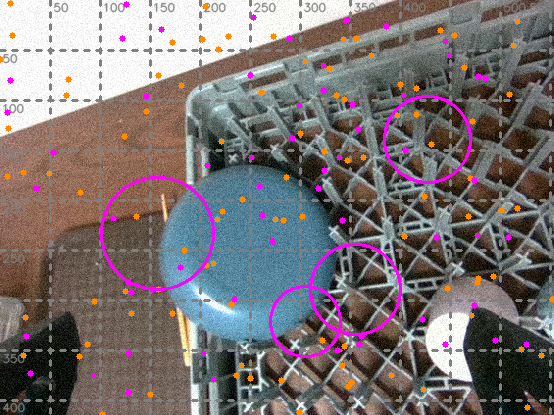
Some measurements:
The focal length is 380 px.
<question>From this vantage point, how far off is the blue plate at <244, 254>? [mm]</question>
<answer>Approximately 379 mm.</answer>
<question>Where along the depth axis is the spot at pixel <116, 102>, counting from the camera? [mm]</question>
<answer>Approximately 665 mm.</answer>
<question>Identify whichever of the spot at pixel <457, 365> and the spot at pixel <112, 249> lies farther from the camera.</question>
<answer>The spot at pixel <112, 249>.</answer>
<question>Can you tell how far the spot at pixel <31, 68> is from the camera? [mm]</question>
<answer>Approximately 589 mm.</answer>
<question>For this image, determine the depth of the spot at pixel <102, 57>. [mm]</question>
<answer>Approximately 585 mm.</answer>
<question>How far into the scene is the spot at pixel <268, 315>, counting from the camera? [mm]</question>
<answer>Approximately 369 mm.</answer>
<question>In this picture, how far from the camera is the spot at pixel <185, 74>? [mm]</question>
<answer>Approximately 627 mm.</answer>
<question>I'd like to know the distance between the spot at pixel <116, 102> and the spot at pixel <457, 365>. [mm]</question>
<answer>Approximately 649 mm.</answer>
